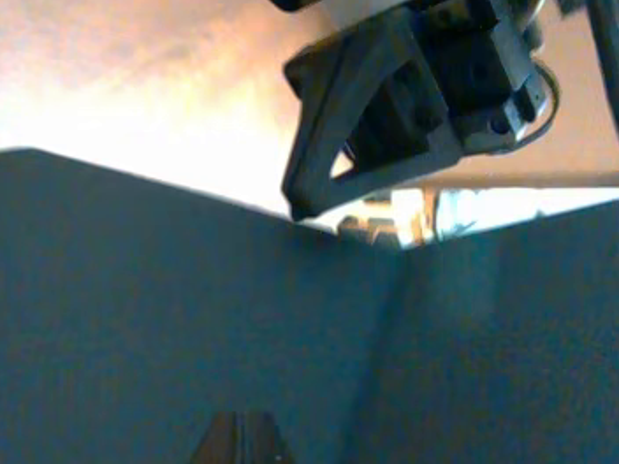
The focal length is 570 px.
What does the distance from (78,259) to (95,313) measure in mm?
35

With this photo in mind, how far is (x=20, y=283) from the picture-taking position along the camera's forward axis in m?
0.225

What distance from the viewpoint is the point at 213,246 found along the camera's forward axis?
227mm

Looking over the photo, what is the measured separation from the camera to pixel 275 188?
699 mm

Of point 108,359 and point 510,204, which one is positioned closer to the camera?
point 108,359

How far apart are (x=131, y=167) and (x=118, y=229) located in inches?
8.85

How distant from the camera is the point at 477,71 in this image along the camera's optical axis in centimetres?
23.7

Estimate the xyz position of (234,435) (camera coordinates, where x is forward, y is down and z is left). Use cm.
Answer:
(8.0, 2.9, 1.1)

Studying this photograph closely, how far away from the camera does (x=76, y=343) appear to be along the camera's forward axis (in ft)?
0.646

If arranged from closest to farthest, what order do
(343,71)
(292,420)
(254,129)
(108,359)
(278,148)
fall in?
(292,420), (108,359), (343,71), (254,129), (278,148)

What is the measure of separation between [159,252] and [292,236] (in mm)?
56

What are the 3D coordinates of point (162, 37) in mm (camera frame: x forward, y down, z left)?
(487, -169, 128)

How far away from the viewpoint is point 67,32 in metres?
0.386

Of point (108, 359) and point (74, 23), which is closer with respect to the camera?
point (108, 359)

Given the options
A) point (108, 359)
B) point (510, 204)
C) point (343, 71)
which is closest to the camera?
point (108, 359)

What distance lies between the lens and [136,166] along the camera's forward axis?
17.99 inches

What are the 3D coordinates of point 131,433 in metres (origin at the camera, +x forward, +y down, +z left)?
(0.164, 0.060, 0.053)

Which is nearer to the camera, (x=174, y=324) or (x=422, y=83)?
(x=174, y=324)

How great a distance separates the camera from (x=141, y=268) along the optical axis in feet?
0.733

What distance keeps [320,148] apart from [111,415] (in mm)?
116

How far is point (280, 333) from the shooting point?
0.188m

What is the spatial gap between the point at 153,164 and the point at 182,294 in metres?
0.295

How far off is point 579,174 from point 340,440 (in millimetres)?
903
